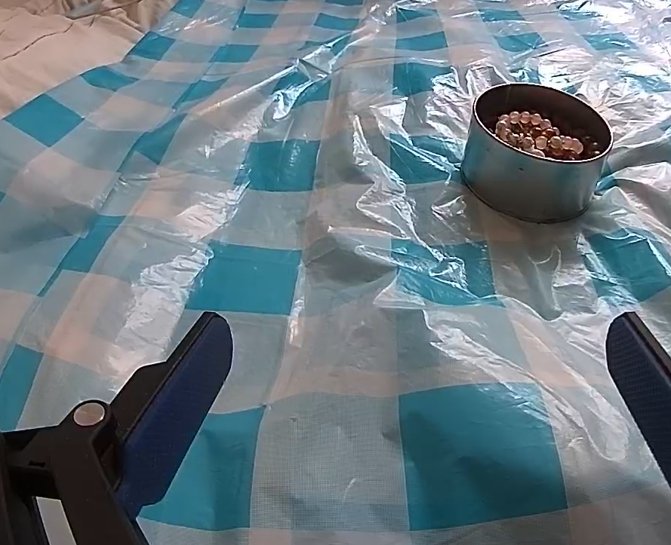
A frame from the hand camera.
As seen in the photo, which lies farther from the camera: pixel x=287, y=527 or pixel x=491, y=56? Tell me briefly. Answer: Pixel x=491, y=56 sits farther back.
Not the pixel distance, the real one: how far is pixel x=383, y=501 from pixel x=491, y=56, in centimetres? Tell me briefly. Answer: Looks like 40.8 centimetres.
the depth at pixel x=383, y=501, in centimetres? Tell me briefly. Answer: Pixel x=383, y=501 sits about 15.4 centimetres away.
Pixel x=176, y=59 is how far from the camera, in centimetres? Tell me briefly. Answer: The camera is 44.3 centimetres from pixel x=176, y=59.
